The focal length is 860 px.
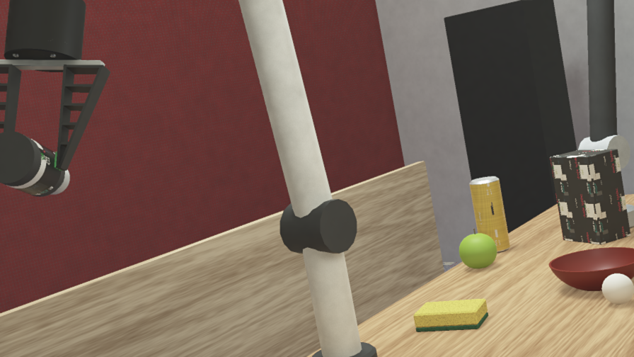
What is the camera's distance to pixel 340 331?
3.278 ft

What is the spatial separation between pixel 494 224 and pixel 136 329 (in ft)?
2.125

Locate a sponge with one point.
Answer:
(451, 315)

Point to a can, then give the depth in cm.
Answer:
(490, 210), 153.5 cm

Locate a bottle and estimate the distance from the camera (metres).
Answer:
(30, 166), 0.711 metres

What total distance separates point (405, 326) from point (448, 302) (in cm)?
7.0

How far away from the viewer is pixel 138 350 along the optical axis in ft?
4.475

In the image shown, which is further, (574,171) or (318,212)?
(574,171)

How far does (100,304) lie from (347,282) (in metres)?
0.482

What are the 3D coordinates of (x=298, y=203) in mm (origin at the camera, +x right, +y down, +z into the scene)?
(-21, 29, 987)

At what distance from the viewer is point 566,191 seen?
59.64 inches

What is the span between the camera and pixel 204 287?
58.84 inches

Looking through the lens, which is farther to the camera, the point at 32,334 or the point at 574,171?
the point at 574,171

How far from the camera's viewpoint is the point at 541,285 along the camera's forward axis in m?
1.281

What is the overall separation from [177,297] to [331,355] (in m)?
0.503

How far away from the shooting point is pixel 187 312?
145.8 cm

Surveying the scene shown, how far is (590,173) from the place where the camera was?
1.450m

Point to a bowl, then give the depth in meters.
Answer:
[593, 263], 1.277 meters

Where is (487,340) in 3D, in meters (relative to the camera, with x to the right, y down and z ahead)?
(0.214, 0.203, 1.079)

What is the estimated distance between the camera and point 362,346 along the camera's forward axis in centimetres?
103.3

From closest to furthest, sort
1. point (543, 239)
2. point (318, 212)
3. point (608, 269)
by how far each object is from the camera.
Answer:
point (318, 212) → point (608, 269) → point (543, 239)
